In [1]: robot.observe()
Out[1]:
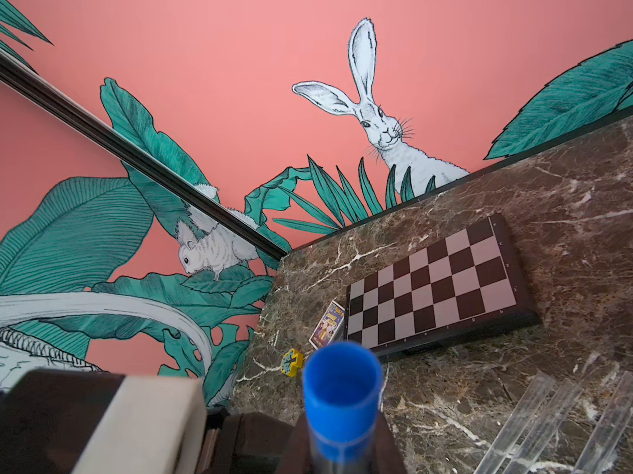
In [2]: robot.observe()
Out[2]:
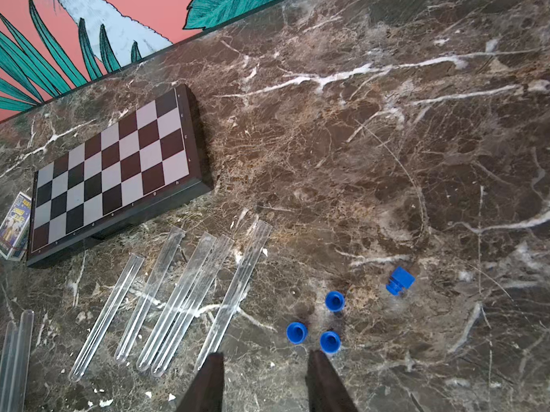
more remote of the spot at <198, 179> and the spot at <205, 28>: The spot at <205, 28>
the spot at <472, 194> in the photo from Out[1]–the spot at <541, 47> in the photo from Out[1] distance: 8 inches
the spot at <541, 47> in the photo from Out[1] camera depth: 14 inches
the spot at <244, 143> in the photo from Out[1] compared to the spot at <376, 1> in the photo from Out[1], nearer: The spot at <376, 1> in the photo from Out[1]
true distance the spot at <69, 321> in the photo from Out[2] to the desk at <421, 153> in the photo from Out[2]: 18 inches
